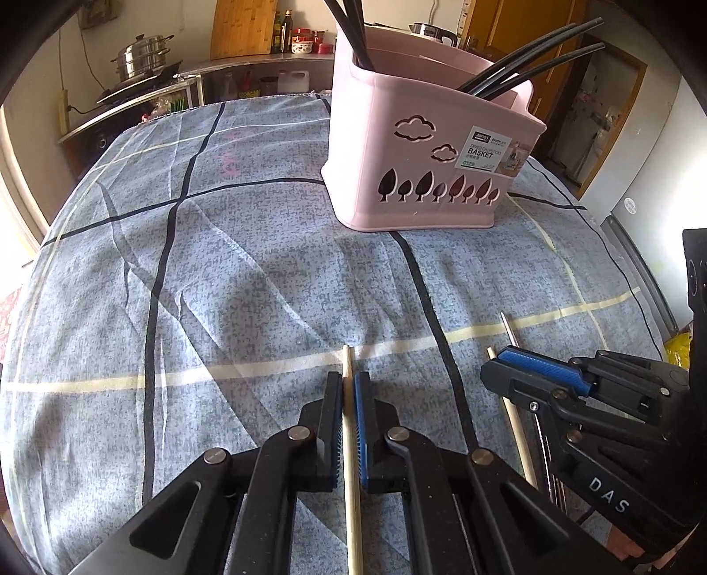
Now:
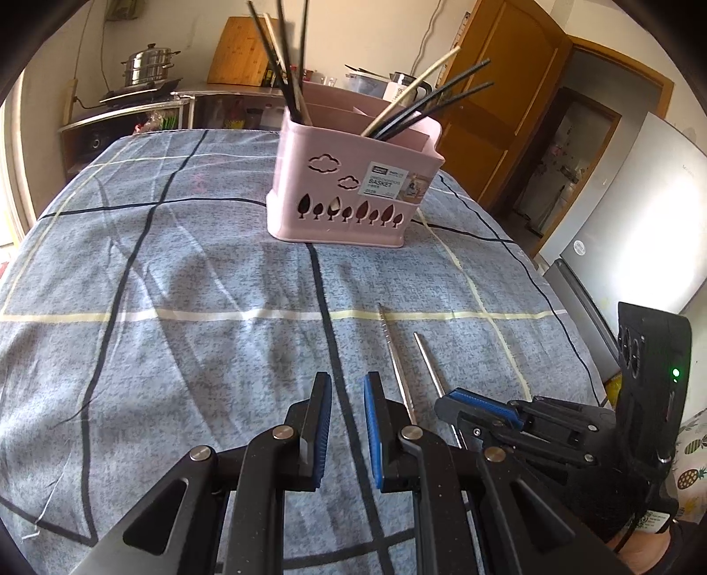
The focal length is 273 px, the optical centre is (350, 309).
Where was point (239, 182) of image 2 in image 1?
[281, 156]
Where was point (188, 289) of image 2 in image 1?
[249, 328]
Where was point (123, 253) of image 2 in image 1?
[144, 280]
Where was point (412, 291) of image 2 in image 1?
[519, 287]
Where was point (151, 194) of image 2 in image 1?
[168, 190]
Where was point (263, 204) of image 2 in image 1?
[320, 181]
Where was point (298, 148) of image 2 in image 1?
[381, 107]
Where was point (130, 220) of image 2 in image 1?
[145, 231]
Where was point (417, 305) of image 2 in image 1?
[528, 306]
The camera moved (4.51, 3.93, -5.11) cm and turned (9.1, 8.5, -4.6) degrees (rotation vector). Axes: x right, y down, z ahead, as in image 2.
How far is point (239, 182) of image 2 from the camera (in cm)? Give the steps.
Match in image 1: (281, 156)
Lens distortion: too large to triangulate
Depth by eye: about 28.4 cm
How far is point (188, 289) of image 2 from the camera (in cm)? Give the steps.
Match in image 1: (249, 328)
Lens distortion: too large to triangulate
Depth by eye: about 17.3 cm
